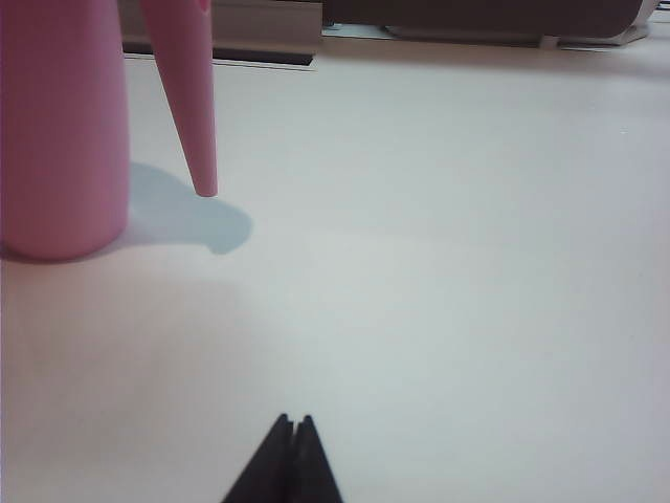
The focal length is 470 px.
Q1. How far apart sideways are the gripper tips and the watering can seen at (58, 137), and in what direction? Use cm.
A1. Around 14.9cm left.

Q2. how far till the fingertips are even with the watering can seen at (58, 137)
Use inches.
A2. I'd say 7.4in.

